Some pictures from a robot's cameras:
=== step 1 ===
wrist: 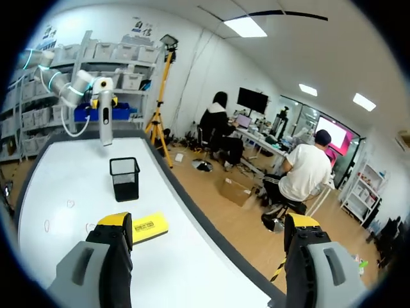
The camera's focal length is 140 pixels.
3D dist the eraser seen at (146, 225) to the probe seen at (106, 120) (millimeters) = 337
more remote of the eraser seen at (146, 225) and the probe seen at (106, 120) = probe
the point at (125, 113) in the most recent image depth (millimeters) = 1496
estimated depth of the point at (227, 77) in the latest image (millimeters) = 2940
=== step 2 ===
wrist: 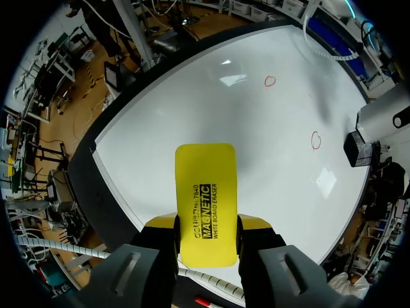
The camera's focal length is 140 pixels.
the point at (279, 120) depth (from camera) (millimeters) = 217
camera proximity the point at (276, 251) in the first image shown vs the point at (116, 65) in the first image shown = point at (276, 251) in the first image shown
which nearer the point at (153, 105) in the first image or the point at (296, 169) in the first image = point at (296, 169) in the first image
